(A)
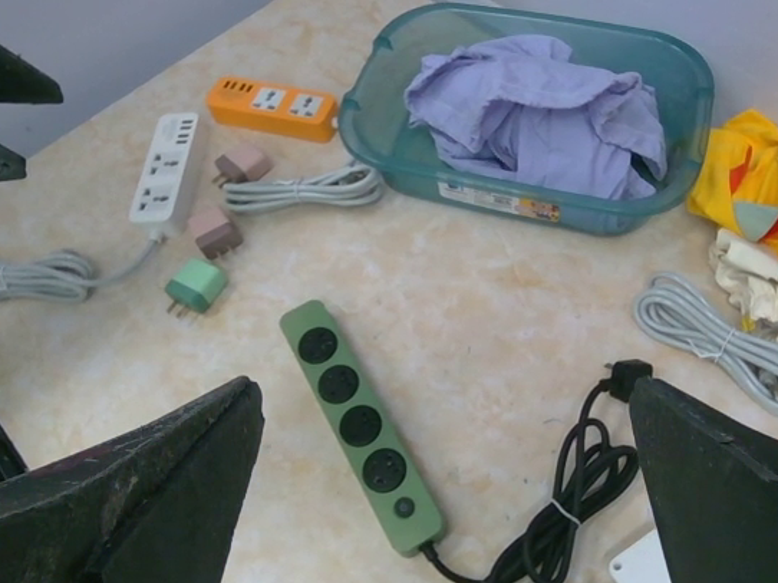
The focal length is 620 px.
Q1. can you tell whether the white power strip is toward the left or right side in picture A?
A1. left

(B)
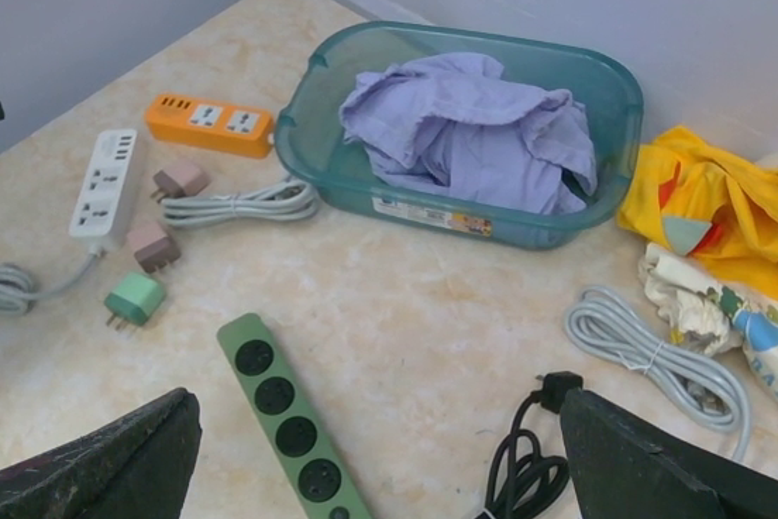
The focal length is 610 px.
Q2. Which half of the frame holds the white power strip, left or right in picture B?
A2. left

